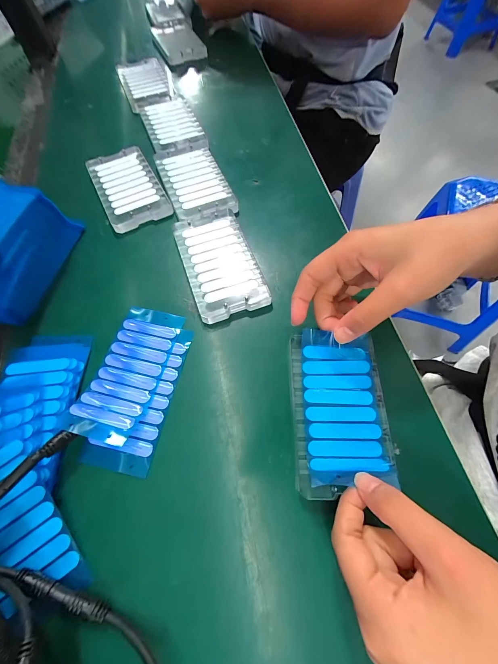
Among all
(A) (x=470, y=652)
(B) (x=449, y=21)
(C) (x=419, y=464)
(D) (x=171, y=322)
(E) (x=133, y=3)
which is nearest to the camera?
(A) (x=470, y=652)

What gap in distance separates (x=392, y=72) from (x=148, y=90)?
52.7 centimetres

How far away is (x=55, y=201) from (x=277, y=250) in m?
0.267

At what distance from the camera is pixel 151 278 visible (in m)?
0.281

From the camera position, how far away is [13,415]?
8.11 inches

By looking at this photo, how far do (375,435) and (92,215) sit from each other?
358mm

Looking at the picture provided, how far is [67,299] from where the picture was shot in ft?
0.894

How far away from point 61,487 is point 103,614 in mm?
82

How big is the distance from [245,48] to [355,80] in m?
0.224

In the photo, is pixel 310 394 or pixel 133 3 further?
pixel 133 3

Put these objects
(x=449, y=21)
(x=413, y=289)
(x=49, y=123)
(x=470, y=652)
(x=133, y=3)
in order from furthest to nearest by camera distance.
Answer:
1. (x=449, y=21)
2. (x=133, y=3)
3. (x=49, y=123)
4. (x=413, y=289)
5. (x=470, y=652)

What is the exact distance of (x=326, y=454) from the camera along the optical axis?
197 millimetres

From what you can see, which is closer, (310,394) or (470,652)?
(470,652)

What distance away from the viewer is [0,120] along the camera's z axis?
562 mm

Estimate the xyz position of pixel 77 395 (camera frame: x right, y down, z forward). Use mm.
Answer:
(-140, 52, 227)

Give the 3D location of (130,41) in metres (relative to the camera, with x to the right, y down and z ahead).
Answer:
(-0.515, -1.268, 1.205)

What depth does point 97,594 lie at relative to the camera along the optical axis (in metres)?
0.174

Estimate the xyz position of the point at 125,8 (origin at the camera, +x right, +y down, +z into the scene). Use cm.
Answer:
(-46.7, -122.4, 104.6)

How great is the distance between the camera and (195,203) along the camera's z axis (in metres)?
0.306

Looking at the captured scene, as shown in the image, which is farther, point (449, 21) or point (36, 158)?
point (449, 21)

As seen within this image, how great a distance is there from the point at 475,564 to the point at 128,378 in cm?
23.9

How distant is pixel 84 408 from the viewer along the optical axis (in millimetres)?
214

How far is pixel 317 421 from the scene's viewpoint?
20.7 centimetres
